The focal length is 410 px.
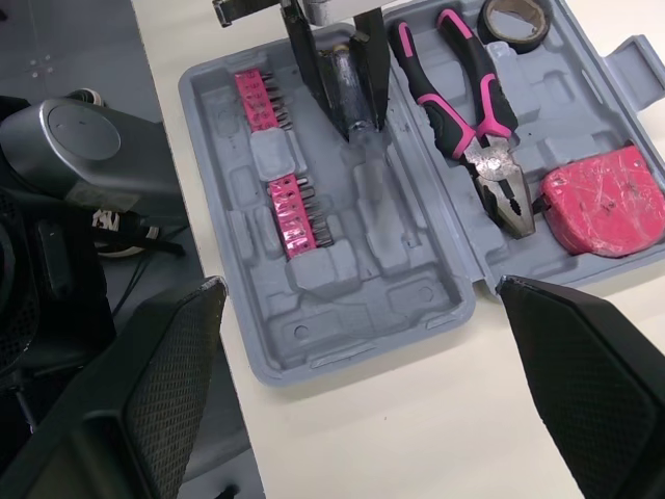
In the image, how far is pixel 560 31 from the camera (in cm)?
25.4

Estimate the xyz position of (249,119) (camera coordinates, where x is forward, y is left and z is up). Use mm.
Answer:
(246, 53, 83)

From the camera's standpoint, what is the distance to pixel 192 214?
0.247m

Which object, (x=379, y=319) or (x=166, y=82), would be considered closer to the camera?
(x=379, y=319)

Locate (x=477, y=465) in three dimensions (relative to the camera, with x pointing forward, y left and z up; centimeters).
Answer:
(20.4, -7.1, -10.6)

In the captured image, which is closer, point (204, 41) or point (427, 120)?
point (427, 120)

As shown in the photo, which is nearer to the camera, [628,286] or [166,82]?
[628,286]

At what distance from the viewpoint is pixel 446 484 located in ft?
0.665

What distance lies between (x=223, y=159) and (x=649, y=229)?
0.796ft

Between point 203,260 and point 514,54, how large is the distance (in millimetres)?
230

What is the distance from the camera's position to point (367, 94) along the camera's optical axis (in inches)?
8.88

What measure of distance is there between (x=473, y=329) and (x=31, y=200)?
0.298m

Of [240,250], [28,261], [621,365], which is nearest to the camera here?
[621,365]

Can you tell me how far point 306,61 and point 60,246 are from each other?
20.6 centimetres

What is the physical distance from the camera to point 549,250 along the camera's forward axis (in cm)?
22.6

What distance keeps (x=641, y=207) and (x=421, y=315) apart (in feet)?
0.437

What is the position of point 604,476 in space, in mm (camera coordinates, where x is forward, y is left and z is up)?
(65, -43, -36)

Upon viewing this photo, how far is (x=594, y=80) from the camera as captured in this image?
243 millimetres

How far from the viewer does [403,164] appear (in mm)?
231

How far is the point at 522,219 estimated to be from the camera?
22.3 cm

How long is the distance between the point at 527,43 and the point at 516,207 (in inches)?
4.44

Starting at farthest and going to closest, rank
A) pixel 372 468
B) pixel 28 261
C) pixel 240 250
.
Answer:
pixel 28 261 > pixel 240 250 > pixel 372 468

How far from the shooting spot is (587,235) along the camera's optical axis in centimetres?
21.4
